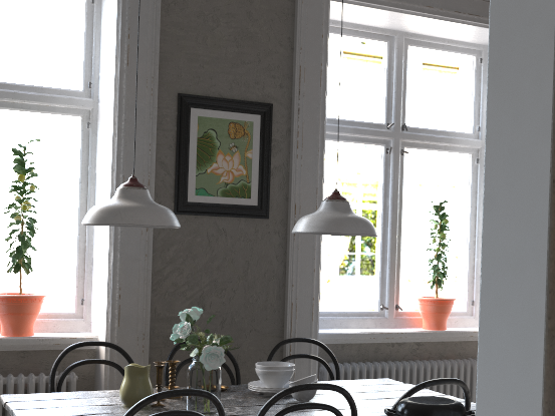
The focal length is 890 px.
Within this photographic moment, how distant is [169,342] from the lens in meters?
4.56

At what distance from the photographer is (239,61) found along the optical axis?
4.75 metres

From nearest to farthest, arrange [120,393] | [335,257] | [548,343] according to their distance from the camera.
1. [548,343]
2. [120,393]
3. [335,257]

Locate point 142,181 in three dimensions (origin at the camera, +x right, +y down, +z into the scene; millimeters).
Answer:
(-671, -128, 4503)

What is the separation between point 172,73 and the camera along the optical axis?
4.61 meters

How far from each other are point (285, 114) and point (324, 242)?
15.0 feet

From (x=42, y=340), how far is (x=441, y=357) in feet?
7.88

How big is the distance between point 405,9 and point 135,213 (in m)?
2.44

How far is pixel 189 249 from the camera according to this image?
4618 mm

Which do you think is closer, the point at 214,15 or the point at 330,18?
the point at 214,15

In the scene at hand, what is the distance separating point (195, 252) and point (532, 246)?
3.38 m

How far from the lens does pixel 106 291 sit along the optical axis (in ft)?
14.6

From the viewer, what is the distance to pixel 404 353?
5352mm

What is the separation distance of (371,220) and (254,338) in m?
4.96

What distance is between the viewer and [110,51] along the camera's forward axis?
459cm

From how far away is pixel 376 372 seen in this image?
5163mm

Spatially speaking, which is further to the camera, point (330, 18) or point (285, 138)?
point (330, 18)

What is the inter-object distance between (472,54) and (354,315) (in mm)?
1893

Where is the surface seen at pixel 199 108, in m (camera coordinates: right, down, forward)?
(-0.40, -0.51, 4.65)

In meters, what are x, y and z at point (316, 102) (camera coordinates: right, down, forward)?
(0.22, -0.58, 4.89)

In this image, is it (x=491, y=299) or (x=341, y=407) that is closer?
(x=491, y=299)

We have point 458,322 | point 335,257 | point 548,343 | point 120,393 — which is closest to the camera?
point 548,343

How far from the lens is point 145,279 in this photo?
449 centimetres
